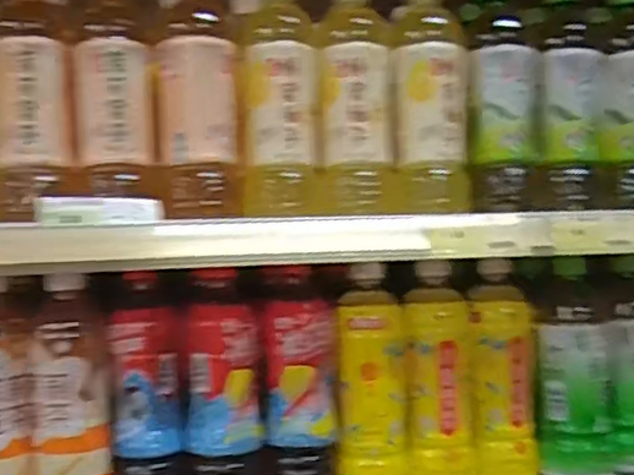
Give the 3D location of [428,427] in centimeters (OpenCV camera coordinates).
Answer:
(10.1, 17.3, 70.2)

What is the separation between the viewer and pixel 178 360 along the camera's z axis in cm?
63.7

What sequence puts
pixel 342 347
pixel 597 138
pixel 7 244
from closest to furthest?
pixel 7 244 < pixel 342 347 < pixel 597 138

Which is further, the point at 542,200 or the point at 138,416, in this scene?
the point at 542,200

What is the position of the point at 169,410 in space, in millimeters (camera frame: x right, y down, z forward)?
(-122, 144, 634)

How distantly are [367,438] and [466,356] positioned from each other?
0.123 m

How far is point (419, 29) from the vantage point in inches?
27.79

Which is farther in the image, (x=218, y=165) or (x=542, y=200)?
(x=542, y=200)

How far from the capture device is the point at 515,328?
71.2cm

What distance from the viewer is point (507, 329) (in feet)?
2.348

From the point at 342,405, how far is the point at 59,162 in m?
0.310

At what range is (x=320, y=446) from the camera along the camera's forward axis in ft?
2.129

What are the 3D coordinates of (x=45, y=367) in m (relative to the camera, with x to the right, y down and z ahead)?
(-0.217, 0.104, 0.609)

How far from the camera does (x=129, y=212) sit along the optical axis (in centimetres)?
60.6

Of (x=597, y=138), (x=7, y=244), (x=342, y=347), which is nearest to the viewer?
(x=7, y=244)

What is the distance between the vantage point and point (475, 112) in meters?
0.695

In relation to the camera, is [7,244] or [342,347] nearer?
[7,244]

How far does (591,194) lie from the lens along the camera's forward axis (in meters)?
0.723

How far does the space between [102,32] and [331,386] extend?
348 mm

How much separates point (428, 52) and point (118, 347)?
1.183 ft

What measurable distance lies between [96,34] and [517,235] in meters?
0.380

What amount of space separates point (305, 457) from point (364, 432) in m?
0.058

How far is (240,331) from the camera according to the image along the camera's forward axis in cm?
62.9
